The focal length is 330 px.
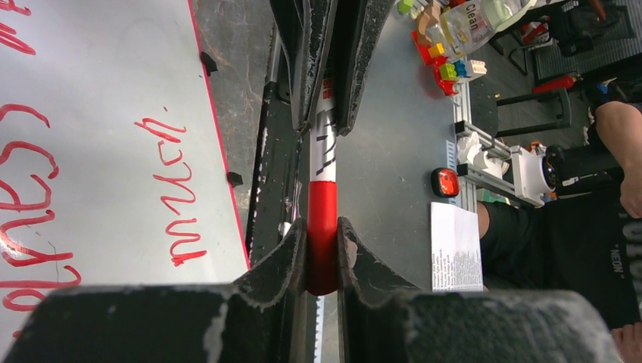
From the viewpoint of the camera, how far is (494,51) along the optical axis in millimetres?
3343

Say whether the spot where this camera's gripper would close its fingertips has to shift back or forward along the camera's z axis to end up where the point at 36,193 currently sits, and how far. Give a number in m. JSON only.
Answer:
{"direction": "forward", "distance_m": 0.031}

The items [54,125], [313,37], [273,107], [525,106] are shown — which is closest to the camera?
[313,37]

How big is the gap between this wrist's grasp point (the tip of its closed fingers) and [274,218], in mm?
323

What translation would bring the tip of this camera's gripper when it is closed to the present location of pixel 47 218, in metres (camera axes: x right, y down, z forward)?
(-0.155, 0.002, 0.033)

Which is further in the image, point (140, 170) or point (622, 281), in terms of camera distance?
point (622, 281)

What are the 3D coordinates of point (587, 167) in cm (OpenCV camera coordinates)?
(71.0, -4.1, 87.9)

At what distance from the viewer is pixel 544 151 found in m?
0.954

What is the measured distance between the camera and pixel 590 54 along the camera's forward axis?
340.4 centimetres

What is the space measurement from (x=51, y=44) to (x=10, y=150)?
0.271ft

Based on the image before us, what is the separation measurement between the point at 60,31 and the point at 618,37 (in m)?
4.457

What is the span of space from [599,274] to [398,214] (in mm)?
631

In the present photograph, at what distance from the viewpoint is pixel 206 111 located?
1.271 feet

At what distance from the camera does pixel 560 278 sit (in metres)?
0.911

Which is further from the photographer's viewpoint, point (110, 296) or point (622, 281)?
point (622, 281)

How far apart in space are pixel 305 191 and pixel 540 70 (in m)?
4.474

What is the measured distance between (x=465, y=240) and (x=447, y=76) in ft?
1.255

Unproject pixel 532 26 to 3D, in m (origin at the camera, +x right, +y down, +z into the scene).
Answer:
(2.339, -1.775, 3.671)

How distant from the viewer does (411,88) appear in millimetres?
730

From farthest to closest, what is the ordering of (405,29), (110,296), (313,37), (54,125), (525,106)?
(525,106)
(405,29)
(54,125)
(313,37)
(110,296)

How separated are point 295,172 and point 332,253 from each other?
383mm

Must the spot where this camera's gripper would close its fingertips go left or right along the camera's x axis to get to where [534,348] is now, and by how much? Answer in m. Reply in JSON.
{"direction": "right", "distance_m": 0.022}

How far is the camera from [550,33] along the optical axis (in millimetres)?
3502

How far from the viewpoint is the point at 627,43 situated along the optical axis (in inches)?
123.84

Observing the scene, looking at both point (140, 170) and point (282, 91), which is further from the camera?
point (282, 91)

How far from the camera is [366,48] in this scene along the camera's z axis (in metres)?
0.111

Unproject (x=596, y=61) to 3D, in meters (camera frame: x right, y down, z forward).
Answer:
(2.809, -1.259, 3.371)
